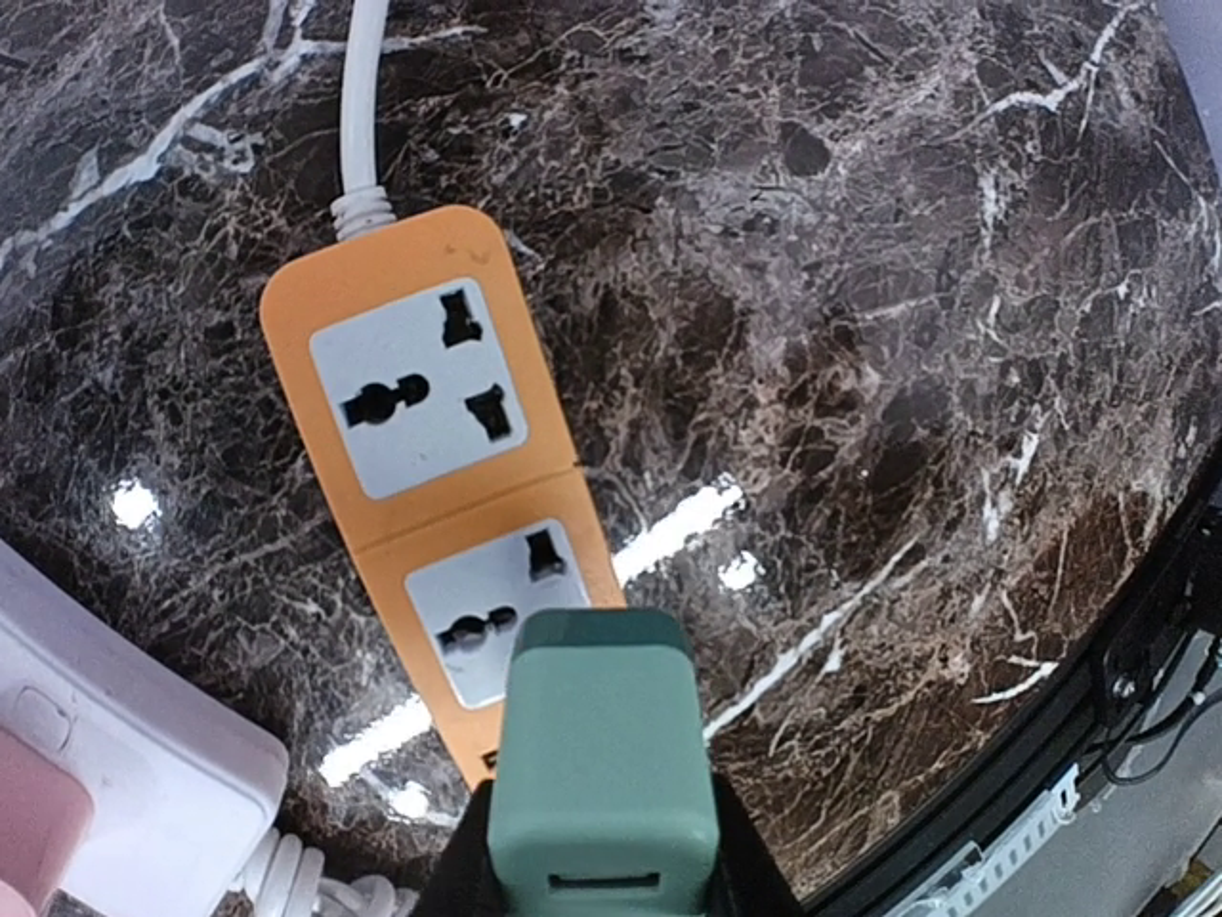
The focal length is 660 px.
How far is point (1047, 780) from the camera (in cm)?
25.2
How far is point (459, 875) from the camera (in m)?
0.065
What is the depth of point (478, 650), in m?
0.130
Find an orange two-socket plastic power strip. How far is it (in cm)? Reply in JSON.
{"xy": [363, 306], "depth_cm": 11.3}
